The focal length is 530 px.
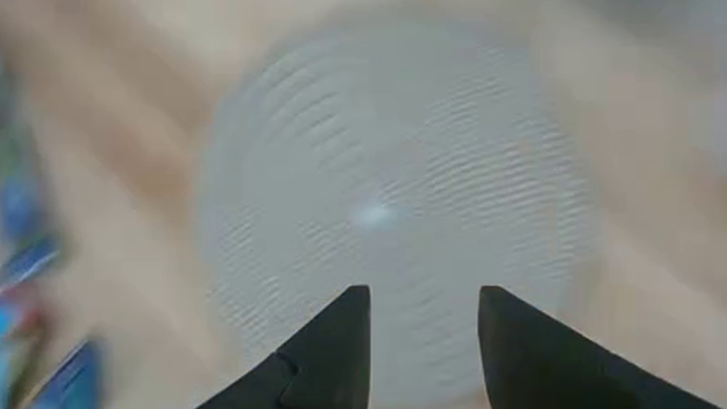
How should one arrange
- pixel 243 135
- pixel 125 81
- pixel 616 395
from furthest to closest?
pixel 125 81
pixel 243 135
pixel 616 395

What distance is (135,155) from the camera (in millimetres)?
304

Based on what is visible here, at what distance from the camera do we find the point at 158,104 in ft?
0.987

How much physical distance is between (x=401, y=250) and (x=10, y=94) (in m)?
0.261

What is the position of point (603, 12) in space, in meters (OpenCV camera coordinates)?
(0.109, -0.087, 0.240)

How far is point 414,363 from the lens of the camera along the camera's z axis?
250 millimetres

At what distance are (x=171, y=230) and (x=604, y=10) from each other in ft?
0.803

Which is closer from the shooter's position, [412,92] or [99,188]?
[412,92]

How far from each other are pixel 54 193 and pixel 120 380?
0.117 metres

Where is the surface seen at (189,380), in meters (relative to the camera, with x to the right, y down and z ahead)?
(-0.095, 0.096, 0.290)

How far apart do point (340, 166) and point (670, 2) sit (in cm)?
16.6

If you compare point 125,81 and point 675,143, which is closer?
point 675,143

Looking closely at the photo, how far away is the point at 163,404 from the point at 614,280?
0.798 ft

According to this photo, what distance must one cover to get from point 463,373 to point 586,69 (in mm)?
150

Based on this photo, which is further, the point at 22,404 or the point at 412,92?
the point at 22,404

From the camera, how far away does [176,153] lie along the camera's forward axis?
29.7 cm

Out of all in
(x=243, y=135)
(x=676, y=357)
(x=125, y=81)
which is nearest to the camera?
(x=676, y=357)

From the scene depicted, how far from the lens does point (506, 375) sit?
87 mm

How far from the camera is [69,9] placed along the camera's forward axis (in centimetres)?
32.0

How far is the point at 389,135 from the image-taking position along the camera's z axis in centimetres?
25.8

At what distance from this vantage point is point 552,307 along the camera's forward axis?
235 mm

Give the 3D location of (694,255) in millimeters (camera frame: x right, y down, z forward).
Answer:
(144, 22, 227)

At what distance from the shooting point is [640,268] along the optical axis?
232mm
